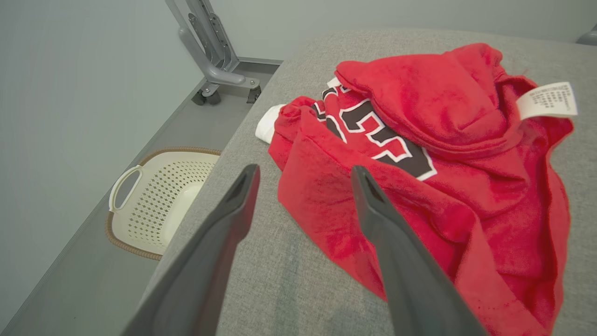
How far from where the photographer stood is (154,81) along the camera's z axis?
65.4cm

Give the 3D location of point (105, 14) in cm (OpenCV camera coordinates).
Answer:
(-44.8, -33.7, 50.4)

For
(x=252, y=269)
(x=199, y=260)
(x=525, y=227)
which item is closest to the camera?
(x=199, y=260)

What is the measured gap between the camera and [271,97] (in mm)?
297

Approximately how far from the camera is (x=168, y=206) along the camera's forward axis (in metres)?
0.63

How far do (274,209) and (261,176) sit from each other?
0.04 meters

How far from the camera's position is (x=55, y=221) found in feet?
1.70

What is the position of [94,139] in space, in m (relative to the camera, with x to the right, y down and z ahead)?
(-0.509, -0.051, 0.551)

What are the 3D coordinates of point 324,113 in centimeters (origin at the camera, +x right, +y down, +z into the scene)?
(2.1, -3.6, 18.0)

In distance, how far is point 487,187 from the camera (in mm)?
142

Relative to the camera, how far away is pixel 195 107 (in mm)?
890

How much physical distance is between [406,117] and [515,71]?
0.576ft

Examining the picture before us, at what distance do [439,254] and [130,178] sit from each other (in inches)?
25.71

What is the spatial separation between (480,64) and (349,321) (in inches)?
8.21

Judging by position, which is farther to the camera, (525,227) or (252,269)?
(252,269)

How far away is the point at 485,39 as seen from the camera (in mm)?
262

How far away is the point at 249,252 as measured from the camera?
7.32 inches

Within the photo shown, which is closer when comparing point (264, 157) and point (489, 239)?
point (489, 239)

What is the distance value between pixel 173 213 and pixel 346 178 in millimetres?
645

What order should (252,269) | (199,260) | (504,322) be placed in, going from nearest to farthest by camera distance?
(199,260), (504,322), (252,269)

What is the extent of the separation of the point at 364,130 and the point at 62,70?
64.9 centimetres

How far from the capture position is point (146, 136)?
26.49 inches

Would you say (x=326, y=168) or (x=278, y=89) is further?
(x=278, y=89)
